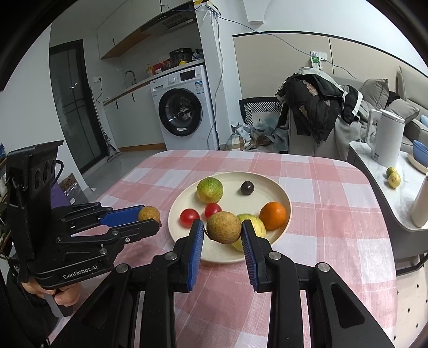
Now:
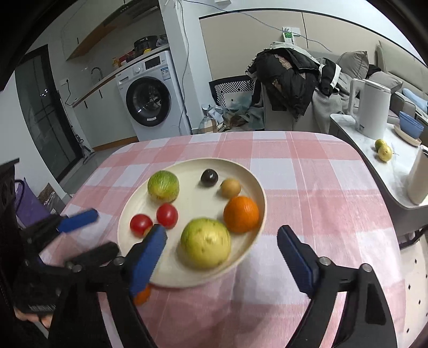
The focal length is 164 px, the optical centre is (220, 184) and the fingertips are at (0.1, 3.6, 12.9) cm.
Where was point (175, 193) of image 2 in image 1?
[220, 196]
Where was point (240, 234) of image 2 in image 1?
[271, 230]
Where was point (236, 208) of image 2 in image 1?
[270, 210]
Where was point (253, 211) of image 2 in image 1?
[283, 214]
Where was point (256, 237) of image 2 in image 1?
[282, 233]
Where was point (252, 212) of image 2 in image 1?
[282, 214]
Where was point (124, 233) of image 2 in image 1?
[174, 223]
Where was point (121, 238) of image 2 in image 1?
[171, 227]
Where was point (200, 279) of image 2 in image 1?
[236, 258]
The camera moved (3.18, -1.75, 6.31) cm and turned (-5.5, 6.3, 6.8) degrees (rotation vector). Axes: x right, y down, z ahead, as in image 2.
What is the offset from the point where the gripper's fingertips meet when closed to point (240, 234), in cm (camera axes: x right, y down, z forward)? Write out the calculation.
Same point in image 1: (271, 230)
Lens distortion: small
With the camera's turn undone = (271, 230) rotated by (5.5, -6.3, -6.8) degrees = (255, 207)
Parallax in y = 207 − 234 = -27 px
Pixels from centre = 207 − 184 = 23 px
Depth = (focal length × move down − pixels from centre × move ahead) ÷ parallax = (164 × (-1.75) − 23 × 6.31) ÷ (-27) = (-287 − 145.13) ÷ (-27) = -432.13 ÷ (-27) = 16.0 cm
Right of the camera ≈ 2.1 cm
Down from the camera ≈ 5.0 cm
From the fingertips = (right, down, depth) − fingertips = (2.1, 5.0, 16.0) − (0.1, 3.6, 12.9) = (2.0, 1.4, 3.1) cm
Between the fingers? no
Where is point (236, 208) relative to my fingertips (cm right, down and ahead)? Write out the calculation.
Same point in image 1: (270, 210)
Lens distortion: small
With the camera's turn undone = (270, 210) rotated by (5.5, -6.3, -6.8) degrees = (252, 189)
Parallax in y = 189 − 208 = -19 px
Pixels from centre = 189 − 184 = 5 px
Depth = (focal length × move down − pixels from centre × move ahead) ÷ parallax = (164 × (-1.75) − 5 × 6.31) ÷ (-19) = (-287 − 31.55) ÷ (-19) = -318.55 ÷ (-19) = 16.8 cm
Right of the camera = (x − centre x) × depth ÷ focal length = (236 − 220) × 16.8 ÷ 164 = 1.6 cm
Down from the camera = (y − centre y) × depth ÷ focal length = (208 − 184) × 16.8 ÷ 164 = 2.5 cm
From the fingertips = (right, down, depth) − fingertips = (1.6, 2.5, 16.8) − (0.1, 3.6, 12.9) = (1.5, -1.1, 3.9) cm
Between the fingers? no
